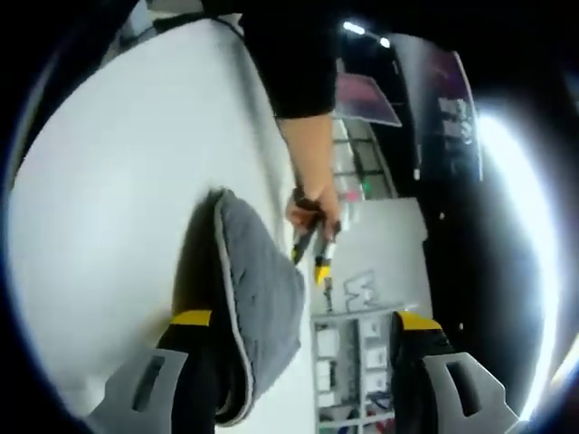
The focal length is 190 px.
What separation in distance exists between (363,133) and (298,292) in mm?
4774

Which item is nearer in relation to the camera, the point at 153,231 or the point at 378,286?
the point at 153,231

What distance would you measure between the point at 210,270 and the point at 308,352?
81.0 cm

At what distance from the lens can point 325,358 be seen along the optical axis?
2.02 metres

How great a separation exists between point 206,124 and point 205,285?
0.13m

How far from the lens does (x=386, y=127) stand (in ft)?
11.98

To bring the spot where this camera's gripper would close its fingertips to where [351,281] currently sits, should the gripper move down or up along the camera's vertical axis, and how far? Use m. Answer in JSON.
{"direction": "down", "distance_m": 0.746}

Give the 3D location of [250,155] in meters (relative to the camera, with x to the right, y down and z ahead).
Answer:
(-0.073, -0.101, 0.254)

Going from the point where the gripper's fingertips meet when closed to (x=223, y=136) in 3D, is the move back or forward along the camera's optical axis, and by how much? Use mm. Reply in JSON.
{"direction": "forward", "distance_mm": 44}

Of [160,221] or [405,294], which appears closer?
[160,221]

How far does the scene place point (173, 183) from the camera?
3.94 inches

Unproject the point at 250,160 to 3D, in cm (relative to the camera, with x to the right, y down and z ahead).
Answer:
(-7.2, -9.3, 25.2)

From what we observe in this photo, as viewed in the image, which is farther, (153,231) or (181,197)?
(181,197)

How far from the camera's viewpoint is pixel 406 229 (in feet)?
9.07

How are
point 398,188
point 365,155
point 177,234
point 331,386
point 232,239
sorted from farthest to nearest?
point 365,155 > point 398,188 > point 331,386 > point 232,239 > point 177,234

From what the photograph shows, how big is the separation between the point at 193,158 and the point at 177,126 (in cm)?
2.9

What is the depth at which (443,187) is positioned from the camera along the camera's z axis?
225.0cm

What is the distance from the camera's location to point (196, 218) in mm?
127

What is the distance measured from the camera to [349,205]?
411 mm

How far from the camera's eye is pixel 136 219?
0.07 metres

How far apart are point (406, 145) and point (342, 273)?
8.916ft

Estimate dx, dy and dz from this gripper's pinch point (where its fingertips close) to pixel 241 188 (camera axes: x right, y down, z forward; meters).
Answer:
(-0.082, -0.100, 0.088)

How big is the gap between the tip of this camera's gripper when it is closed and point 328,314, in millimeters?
2689

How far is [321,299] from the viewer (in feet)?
8.53

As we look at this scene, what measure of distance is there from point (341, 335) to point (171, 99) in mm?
2894

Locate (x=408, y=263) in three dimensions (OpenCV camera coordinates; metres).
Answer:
(1.660, 0.575, 2.635)

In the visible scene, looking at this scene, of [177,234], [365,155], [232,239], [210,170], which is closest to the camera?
[177,234]
